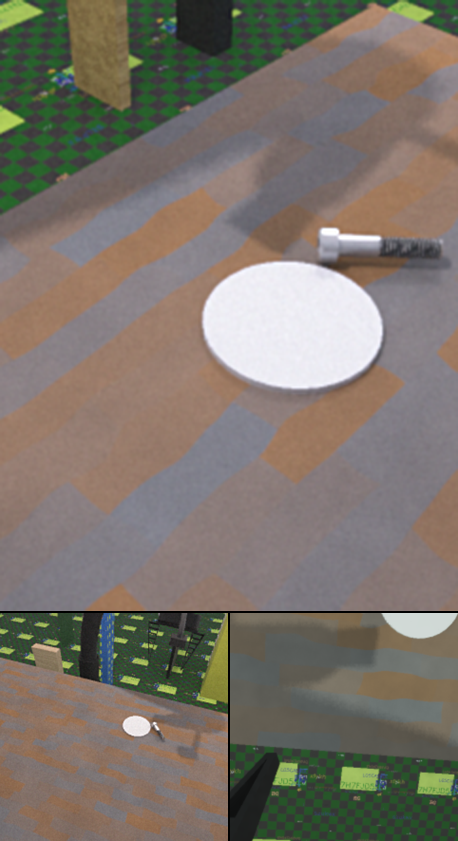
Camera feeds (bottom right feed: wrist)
How far is point column 407, row 617 from where the picture was taken, in inches? Round it. 9 inches
Checking: how far is point column 339, row 806 from my camera right now, in inches? Round it. 51 inches
How far is it from point column 313, row 689 over to point column 457, row 814, in inches? Round it. 51 inches
distance from camera to point column 457, row 814, in inches? Round it. 51 inches
Let me check the distance from point column 407, row 617 to point column 334, row 656. Measure in inches. Round it. 3 inches
